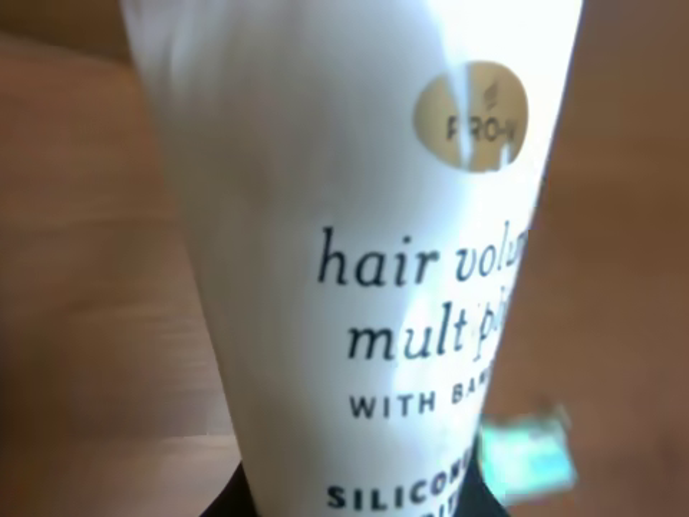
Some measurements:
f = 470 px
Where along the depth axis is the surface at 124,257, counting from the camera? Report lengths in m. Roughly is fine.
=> 0.45 m
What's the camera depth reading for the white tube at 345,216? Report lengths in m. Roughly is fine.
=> 0.06 m
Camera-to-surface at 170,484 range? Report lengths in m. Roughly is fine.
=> 0.41 m
